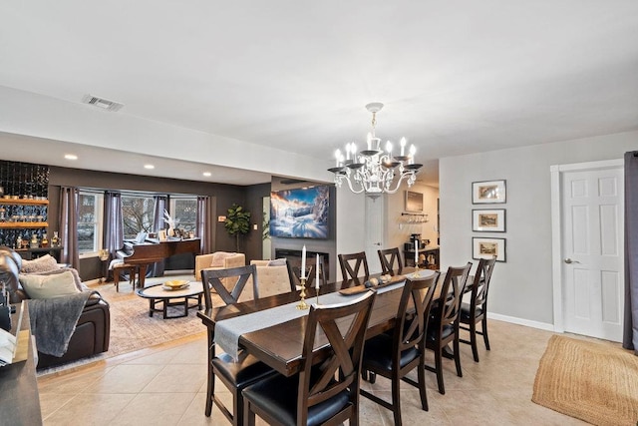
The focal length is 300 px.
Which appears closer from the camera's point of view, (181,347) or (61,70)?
(61,70)

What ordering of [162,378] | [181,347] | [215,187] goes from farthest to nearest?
1. [215,187]
2. [181,347]
3. [162,378]

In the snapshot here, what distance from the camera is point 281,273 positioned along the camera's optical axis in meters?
4.52

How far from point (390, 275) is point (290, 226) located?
286 centimetres

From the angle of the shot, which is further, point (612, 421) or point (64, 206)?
point (64, 206)

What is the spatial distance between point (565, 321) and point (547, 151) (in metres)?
2.28

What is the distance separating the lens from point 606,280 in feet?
12.2

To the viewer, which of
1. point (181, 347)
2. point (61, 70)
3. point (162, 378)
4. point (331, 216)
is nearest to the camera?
point (61, 70)

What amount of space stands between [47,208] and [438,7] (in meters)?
7.54

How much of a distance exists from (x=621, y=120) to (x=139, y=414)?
5.22 metres

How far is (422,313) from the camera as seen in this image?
2.20 metres

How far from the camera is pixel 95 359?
3.07 m

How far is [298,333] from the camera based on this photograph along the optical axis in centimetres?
177

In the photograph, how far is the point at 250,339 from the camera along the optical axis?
65.8 inches

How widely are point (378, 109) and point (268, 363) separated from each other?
7.35ft

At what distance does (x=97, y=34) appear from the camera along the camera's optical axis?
1.71 metres

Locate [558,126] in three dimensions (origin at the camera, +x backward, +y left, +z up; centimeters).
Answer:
(-334, -266, 96)

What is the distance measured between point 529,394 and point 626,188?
264 centimetres

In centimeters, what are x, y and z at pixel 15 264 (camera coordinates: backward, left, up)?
(-317, 320, -55)

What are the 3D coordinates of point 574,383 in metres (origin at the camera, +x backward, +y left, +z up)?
(-2.69, -2.28, -1.52)

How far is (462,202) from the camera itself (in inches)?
190

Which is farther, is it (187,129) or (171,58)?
(187,129)

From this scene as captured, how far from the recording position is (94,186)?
637 centimetres
